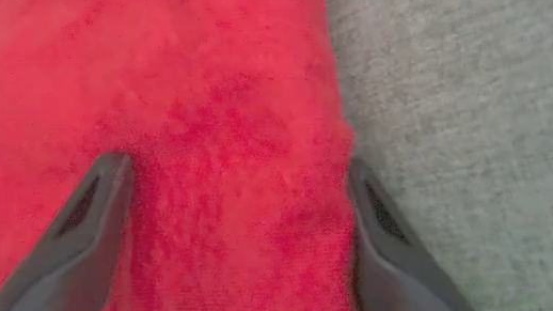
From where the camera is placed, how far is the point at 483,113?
0.293ft

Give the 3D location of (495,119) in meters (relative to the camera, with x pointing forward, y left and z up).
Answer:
(0.088, -0.035, 0.006)

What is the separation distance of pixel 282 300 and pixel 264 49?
0.046 m

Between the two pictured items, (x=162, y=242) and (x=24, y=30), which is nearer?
(x=162, y=242)

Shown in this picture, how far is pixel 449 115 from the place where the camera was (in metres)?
0.092

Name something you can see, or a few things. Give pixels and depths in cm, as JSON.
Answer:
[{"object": "garment", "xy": [85, 58], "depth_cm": 12.2}]

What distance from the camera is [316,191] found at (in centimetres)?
9.4

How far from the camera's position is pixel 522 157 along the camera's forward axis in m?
0.086

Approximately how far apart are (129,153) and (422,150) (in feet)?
0.199

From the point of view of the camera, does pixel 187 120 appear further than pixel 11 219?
No

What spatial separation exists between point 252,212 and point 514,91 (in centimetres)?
4.7

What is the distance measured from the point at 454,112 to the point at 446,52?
0.41 inches

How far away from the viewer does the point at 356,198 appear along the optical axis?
93 millimetres

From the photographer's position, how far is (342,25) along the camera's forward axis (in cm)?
10.4

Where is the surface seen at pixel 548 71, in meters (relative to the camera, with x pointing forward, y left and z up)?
(0.085, -0.041, 0.013)

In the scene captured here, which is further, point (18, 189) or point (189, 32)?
point (18, 189)

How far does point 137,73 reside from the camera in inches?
4.36

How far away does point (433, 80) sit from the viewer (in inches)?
3.67
